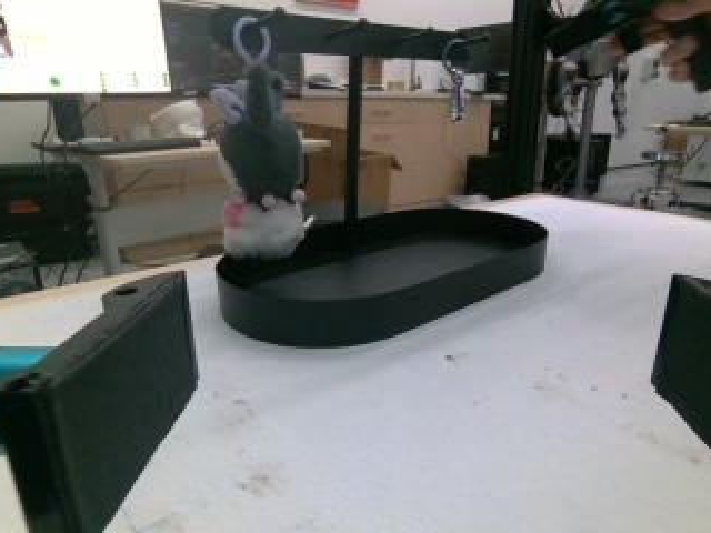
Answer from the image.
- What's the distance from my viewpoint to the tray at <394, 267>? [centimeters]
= 41.0
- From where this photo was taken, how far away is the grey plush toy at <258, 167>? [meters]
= 0.315
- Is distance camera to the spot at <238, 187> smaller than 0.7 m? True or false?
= True
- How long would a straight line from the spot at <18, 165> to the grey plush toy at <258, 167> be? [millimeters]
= 2539
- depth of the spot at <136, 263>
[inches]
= 92.1
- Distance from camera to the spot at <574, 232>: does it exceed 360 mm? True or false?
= True
